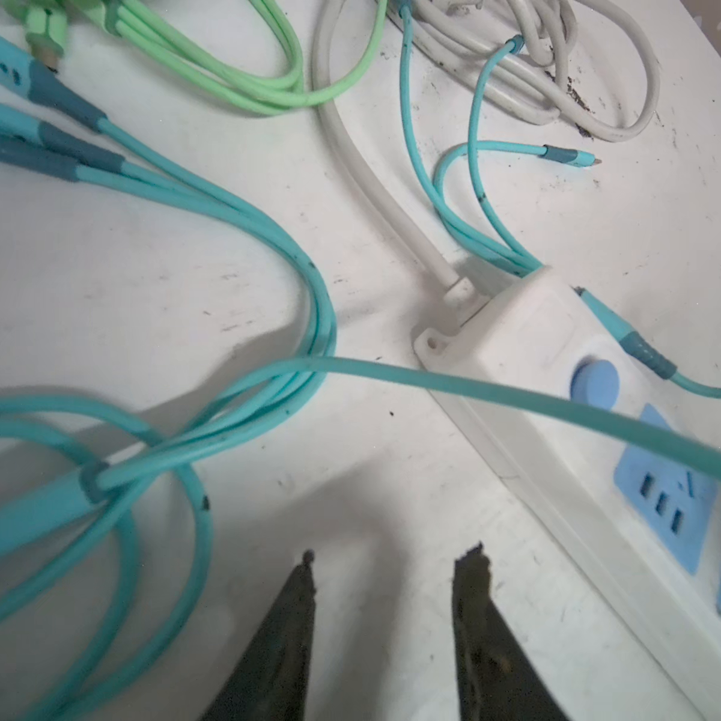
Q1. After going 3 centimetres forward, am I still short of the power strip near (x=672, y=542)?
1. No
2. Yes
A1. 1

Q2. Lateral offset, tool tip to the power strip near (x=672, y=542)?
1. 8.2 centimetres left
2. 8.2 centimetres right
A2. 2

